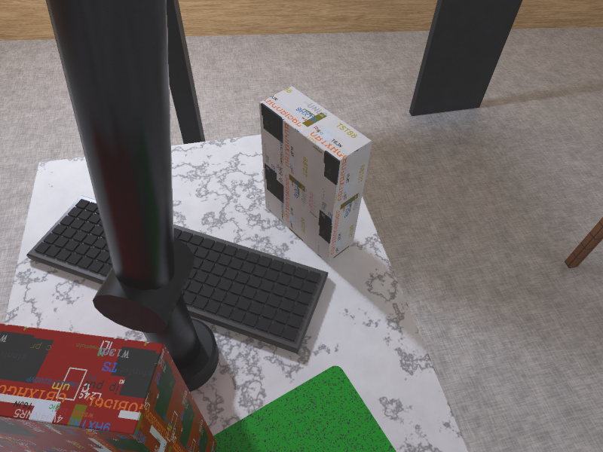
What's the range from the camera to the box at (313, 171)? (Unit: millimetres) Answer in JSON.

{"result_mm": 566}

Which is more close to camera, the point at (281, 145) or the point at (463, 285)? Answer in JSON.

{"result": "point at (281, 145)"}

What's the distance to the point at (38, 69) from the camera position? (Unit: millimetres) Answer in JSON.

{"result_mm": 2356}

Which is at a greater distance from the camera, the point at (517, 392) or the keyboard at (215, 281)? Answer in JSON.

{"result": "point at (517, 392)"}

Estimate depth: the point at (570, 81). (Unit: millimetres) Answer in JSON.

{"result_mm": 2392}

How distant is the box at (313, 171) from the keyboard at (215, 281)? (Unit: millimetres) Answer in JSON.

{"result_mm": 215}

